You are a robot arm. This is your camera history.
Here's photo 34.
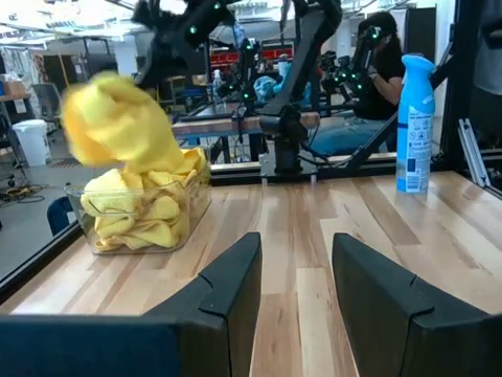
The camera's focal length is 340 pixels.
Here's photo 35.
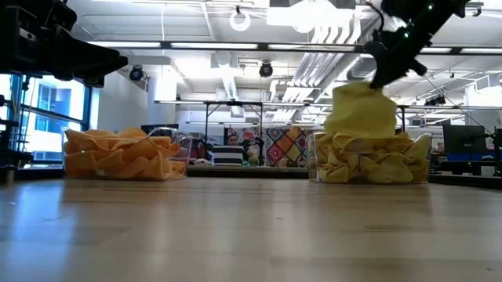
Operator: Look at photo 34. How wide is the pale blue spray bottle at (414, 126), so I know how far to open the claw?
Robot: roughly 56 mm
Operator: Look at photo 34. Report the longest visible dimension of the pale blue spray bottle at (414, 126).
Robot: roughly 240 mm
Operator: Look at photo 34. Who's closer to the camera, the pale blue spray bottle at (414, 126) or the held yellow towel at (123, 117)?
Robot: the held yellow towel
